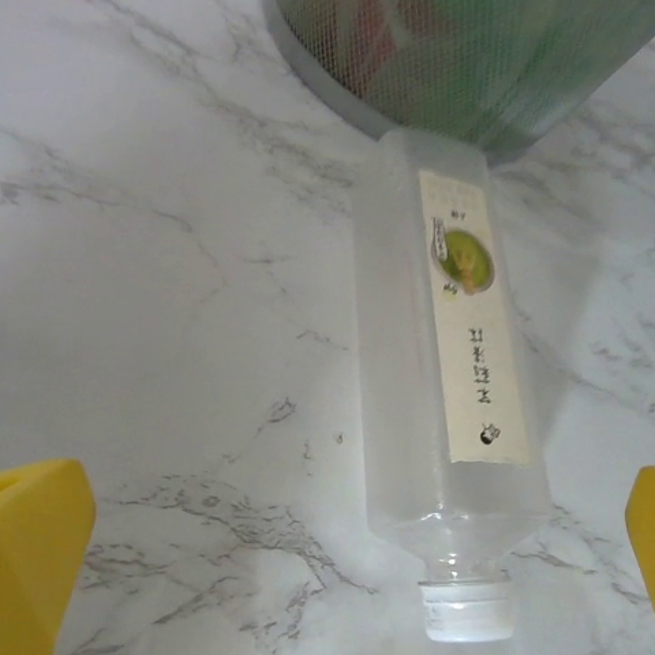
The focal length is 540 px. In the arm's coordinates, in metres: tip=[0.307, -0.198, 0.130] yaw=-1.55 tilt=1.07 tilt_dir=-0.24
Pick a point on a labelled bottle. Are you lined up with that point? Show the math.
Labelled bottle: at (457, 491)
Going straight down, the gripper lands at: (222, 548)
Offset right in the picture: about 0.061 m
Offset up in the picture: about 0.015 m
Picture right, in the arm's axes = (cos(yaw), sin(yaw)) = (cos(-1.55), sin(-1.55)) = (0.021, -1.000)
Picture up, in the arm's axes = (-sin(yaw), cos(yaw)) = (1.000, 0.021)
Move = offset right * picture right + offset up * picture up = 0.061 * (0.021, -1.000) + 0.015 * (1.000, 0.021) = (0.016, -0.061) m
New position = tip + move = (0.307, -0.198) + (0.016, -0.061) = (0.323, -0.259) m
Length of the move = sqrt(0.016^2 + (-0.061)^2) = 0.063 m
Lined up (within 0.02 m)? 0.063 >= 0.02, so no
